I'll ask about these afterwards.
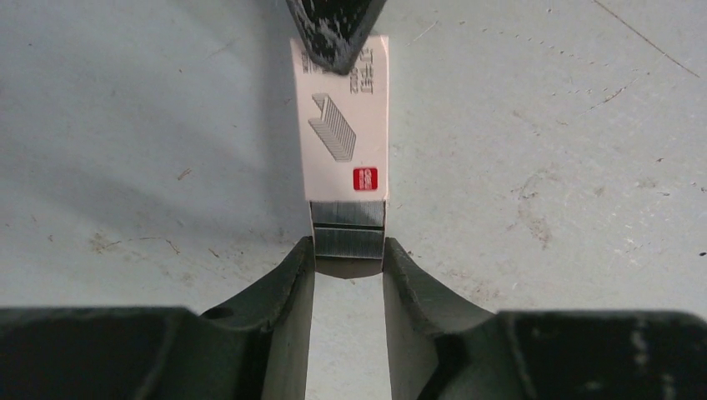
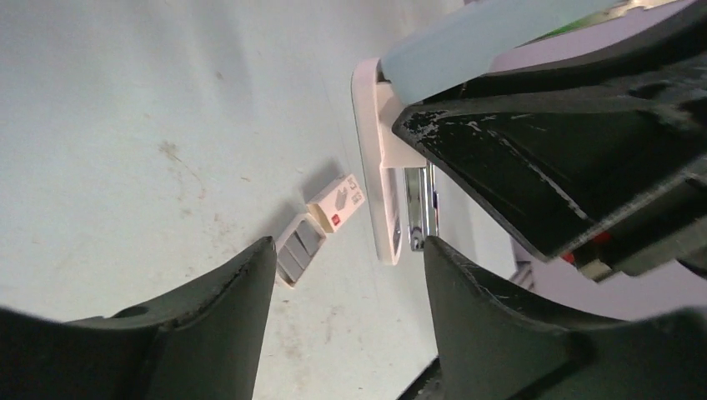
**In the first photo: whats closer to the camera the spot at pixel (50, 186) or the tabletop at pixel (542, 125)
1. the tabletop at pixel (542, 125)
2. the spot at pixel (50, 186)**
1

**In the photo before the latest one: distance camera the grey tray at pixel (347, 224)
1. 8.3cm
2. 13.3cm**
2

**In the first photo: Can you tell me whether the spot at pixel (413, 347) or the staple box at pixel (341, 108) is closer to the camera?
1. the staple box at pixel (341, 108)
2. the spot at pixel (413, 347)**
2

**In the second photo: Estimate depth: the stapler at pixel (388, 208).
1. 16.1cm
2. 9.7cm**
1

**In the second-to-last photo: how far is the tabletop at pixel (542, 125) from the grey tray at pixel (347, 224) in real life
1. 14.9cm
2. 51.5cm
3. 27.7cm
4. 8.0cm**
4

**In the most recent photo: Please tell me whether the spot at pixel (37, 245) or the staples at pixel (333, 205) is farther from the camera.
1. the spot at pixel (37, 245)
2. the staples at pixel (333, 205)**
2

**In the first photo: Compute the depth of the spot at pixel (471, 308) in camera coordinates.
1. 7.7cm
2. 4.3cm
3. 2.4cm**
1

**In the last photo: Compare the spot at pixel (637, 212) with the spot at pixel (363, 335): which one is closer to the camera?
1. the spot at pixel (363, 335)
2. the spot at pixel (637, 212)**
2

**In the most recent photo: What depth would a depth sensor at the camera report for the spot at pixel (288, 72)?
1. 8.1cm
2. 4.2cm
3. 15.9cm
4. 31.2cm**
4

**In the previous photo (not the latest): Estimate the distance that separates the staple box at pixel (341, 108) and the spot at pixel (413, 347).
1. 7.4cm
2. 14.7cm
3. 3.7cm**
1

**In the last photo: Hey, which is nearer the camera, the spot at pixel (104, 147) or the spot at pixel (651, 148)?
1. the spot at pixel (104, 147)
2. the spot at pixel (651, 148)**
2

